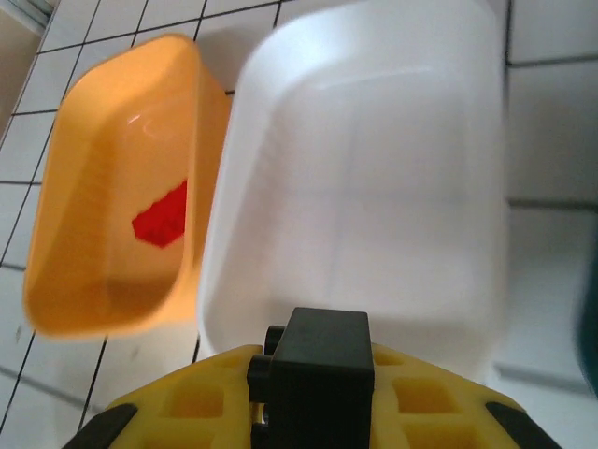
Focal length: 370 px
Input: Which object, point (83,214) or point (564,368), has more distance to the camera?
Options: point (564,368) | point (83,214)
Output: point (83,214)
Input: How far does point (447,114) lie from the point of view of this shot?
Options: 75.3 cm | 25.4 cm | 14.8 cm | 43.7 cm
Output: 25.4 cm
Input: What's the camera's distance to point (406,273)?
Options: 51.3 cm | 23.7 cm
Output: 23.7 cm
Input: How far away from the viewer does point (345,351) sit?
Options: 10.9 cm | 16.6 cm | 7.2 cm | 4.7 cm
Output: 7.2 cm
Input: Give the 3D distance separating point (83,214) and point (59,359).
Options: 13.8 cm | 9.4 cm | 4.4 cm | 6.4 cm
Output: 13.8 cm
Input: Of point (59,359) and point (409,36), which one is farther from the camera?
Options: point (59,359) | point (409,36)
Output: point (59,359)
